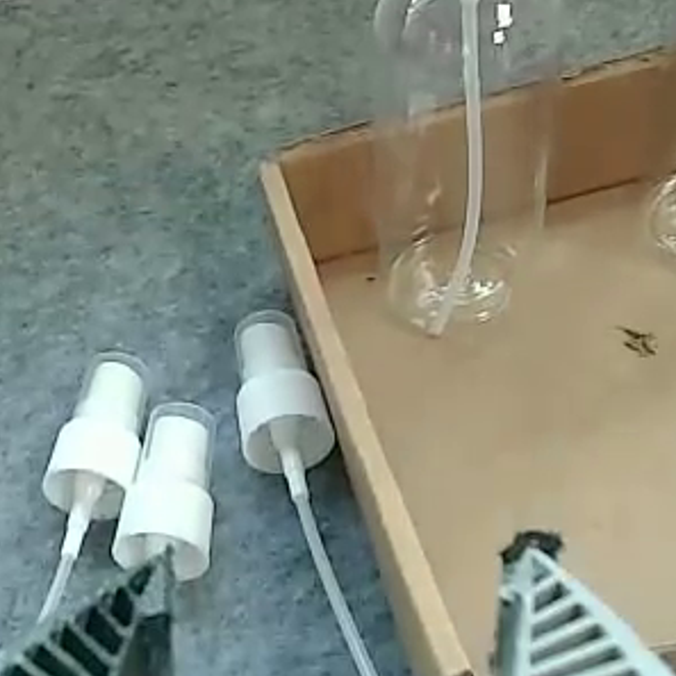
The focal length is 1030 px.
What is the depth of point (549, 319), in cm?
27.5
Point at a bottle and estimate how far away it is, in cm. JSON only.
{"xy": [467, 17], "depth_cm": 21.3}
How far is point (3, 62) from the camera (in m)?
0.396
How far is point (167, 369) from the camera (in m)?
0.291
